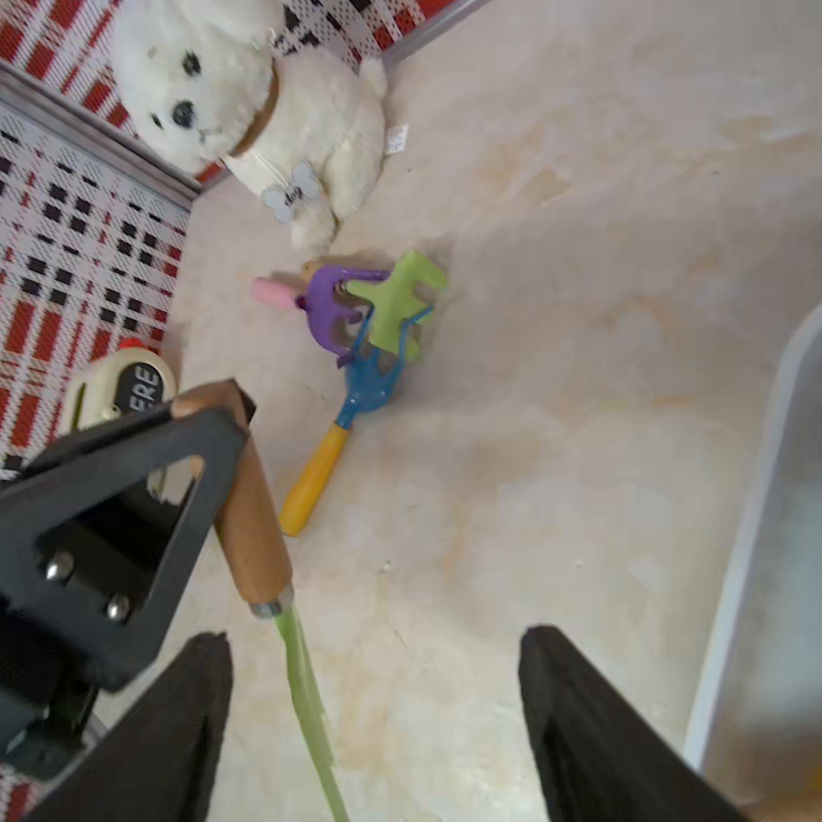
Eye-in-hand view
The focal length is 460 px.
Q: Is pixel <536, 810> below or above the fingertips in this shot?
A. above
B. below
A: B. below
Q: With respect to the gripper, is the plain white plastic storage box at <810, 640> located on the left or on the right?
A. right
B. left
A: A. right
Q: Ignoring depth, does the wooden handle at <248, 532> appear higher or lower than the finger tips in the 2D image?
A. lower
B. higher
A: B. higher
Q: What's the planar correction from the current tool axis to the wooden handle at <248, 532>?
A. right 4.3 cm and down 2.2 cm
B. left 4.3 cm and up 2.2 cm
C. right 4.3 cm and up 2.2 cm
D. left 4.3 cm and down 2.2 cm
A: D. left 4.3 cm and down 2.2 cm
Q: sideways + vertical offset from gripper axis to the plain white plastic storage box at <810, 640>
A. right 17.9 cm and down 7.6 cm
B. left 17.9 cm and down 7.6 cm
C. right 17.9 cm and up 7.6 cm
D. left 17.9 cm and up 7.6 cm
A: A. right 17.9 cm and down 7.6 cm
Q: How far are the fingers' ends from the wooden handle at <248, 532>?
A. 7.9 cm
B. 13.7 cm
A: A. 7.9 cm
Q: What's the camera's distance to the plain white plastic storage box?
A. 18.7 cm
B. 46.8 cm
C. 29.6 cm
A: A. 18.7 cm
